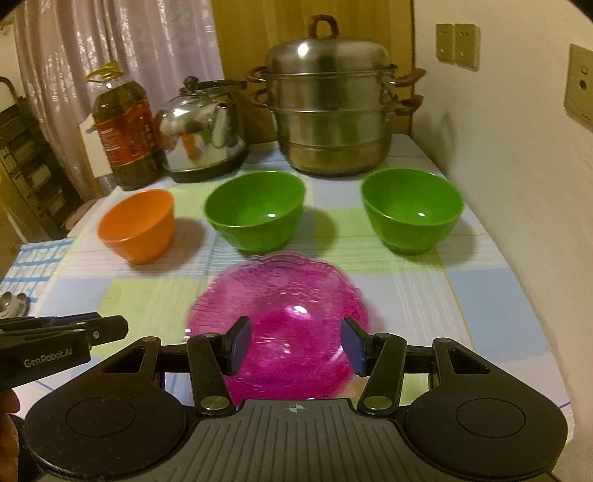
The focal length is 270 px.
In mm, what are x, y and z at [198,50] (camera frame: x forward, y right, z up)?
(1186, -552, 1172)

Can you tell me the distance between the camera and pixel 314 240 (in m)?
0.421

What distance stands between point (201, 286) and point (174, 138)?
382 millimetres

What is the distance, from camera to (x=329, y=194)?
20.00 inches

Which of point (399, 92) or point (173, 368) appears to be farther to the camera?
point (399, 92)

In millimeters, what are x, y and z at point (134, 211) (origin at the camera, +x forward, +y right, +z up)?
(460, -306, 86)

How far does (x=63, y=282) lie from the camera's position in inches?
16.15

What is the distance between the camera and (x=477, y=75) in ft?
1.067

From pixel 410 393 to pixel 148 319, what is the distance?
0.341m

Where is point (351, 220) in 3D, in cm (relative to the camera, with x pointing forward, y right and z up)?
(44.7, 9.3, 5.9)

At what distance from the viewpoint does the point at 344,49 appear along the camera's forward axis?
1.236 ft

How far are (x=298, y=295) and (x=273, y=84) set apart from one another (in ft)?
1.352

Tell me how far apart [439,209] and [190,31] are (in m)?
1.605

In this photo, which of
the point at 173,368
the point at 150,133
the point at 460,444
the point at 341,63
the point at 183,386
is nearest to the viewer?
the point at 460,444

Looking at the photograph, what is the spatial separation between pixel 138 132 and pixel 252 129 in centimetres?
31.4

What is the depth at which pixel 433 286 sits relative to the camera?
13.00 inches

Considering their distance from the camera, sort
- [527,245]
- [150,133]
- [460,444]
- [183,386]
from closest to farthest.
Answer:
[460,444] → [183,386] → [527,245] → [150,133]

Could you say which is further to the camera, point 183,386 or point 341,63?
point 341,63

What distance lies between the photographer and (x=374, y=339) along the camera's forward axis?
0.311ft

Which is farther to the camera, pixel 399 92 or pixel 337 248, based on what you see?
pixel 399 92

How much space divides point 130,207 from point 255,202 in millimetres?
247

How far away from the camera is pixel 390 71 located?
406mm

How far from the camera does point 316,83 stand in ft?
1.365
